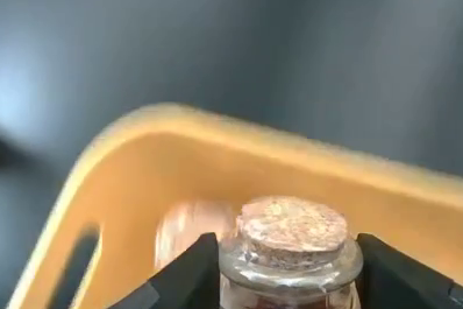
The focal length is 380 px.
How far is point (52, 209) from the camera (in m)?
0.234
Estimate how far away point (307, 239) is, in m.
0.091
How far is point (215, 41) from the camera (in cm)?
24.2
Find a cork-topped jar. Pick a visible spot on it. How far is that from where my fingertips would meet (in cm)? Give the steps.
Where the fingertips would meet: pixel (289, 250), depth ≈ 11.0 cm
Cork-topped jar: pixel (291, 257), depth ≈ 8.7 cm
Ahead = object depth - fingertip depth = 8.7 - 11.0 = -2.3 cm
Right of the fingertips ≈ -0.2 cm
Down from the fingertips ≈ -0.2 cm
Straight-line distance = sqrt(ahead^2 + right^2 + down^2) = sqrt((-2.3)^2 + (-0.2)^2 + (-0.2)^2) = 2.3 cm
